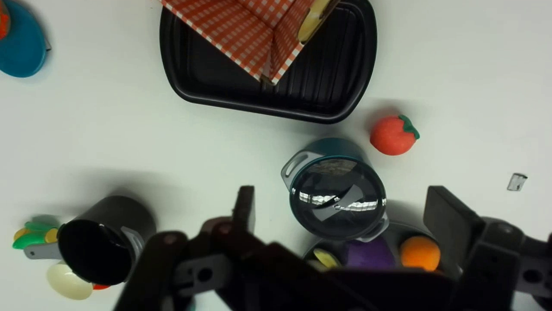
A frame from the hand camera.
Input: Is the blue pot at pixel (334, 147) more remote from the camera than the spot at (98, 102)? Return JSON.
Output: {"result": false}
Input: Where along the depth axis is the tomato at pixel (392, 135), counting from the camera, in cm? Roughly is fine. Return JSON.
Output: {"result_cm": 39}
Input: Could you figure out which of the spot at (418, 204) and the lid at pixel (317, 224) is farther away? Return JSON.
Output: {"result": "spot at (418, 204)"}
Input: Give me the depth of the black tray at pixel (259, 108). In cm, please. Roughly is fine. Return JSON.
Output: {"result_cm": 41}
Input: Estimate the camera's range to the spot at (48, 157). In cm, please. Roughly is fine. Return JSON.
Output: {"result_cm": 50}
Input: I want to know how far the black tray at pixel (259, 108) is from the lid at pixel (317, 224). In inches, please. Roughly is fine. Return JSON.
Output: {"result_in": 6}
